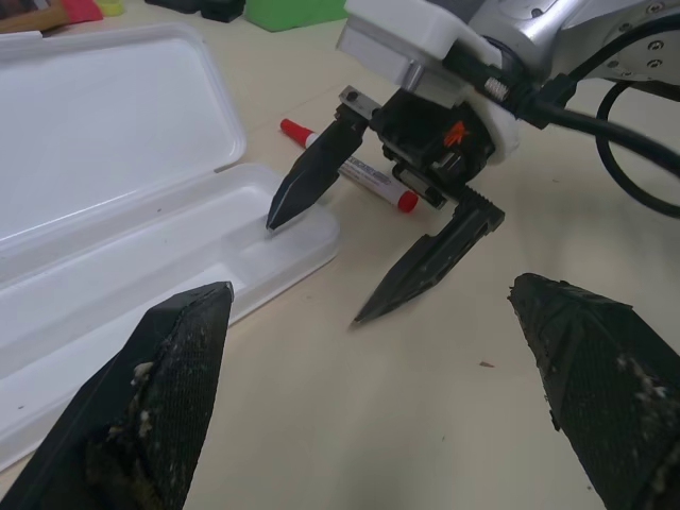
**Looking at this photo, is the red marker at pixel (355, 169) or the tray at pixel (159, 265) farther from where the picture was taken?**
red marker

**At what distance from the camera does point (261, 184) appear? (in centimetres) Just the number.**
29.8

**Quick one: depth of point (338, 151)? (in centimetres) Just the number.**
25.1

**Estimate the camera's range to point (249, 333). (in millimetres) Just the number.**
212

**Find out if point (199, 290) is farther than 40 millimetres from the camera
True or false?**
True.

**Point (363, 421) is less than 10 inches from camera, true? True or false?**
True.

